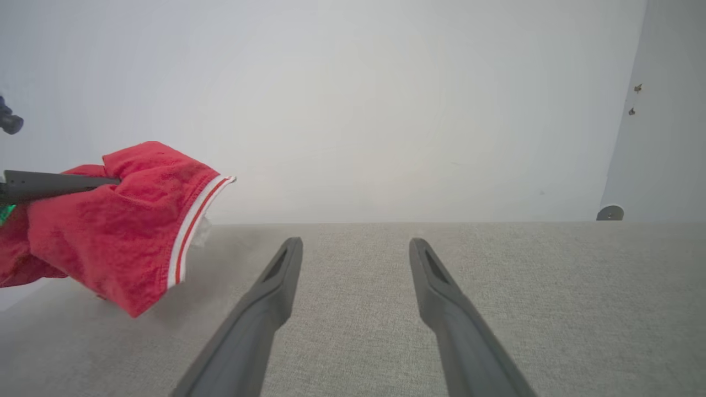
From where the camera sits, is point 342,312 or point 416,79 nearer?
point 342,312

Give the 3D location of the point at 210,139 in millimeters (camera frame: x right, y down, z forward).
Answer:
(-330, -137, 635)

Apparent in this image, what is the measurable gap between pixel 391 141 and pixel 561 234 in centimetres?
31.1

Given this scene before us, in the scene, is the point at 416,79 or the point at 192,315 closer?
the point at 192,315

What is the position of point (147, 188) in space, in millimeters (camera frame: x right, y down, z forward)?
(-186, -8, 245)

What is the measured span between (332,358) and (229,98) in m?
0.554

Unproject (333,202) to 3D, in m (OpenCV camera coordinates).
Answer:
(-0.042, 0.010, 0.620)

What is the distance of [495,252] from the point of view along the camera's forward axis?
290 mm

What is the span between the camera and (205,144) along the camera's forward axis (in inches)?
25.35

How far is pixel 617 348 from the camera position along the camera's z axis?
6.97 inches

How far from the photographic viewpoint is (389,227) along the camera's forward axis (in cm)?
37.7

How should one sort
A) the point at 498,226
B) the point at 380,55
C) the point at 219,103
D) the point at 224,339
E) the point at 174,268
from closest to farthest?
the point at 224,339
the point at 174,268
the point at 498,226
the point at 380,55
the point at 219,103

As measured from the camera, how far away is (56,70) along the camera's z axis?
65.3 cm

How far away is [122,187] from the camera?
23.8 centimetres

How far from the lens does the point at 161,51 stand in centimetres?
56.7

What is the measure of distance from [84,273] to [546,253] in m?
0.424

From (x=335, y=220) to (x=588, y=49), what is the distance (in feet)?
1.760

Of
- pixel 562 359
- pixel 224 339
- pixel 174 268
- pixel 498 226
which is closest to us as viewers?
pixel 224 339

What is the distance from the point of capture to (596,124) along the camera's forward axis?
1.391 ft

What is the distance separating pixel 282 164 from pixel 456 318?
0.584m

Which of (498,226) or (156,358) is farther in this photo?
(498,226)

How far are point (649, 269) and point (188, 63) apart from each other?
2.544ft

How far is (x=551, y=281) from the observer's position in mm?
240
